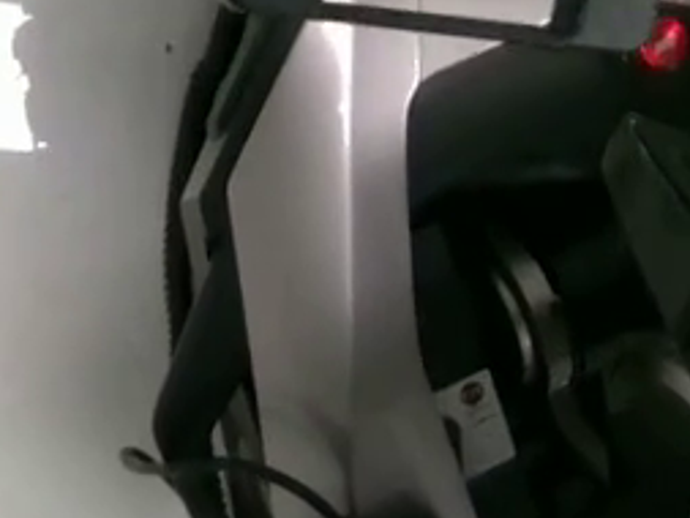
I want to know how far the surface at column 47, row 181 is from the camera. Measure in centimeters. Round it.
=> It's 55 centimeters away.
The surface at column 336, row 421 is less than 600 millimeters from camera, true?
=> Yep
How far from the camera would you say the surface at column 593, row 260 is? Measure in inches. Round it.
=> It's roughly 19 inches from the lens.
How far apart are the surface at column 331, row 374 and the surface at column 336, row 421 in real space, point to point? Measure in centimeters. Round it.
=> That's roughly 2 centimeters.
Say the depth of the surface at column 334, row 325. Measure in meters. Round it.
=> I'd estimate 0.40 meters.
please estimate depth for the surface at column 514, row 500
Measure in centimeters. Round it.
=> 49 centimeters or so.
